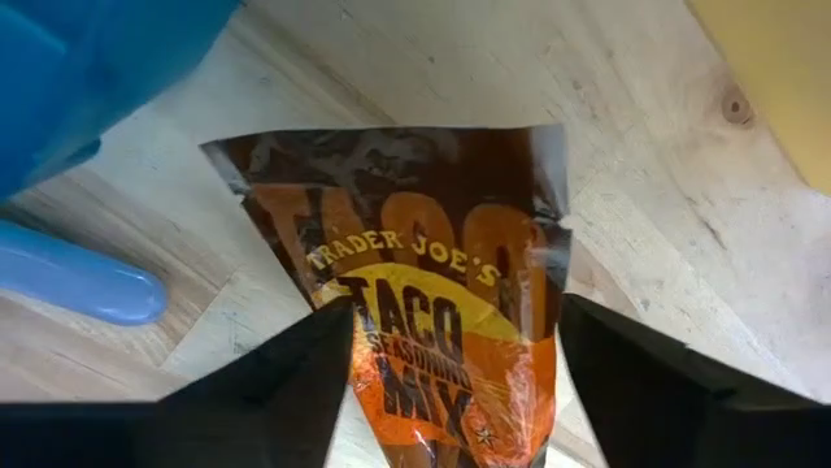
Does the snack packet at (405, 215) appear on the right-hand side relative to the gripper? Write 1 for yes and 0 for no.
0
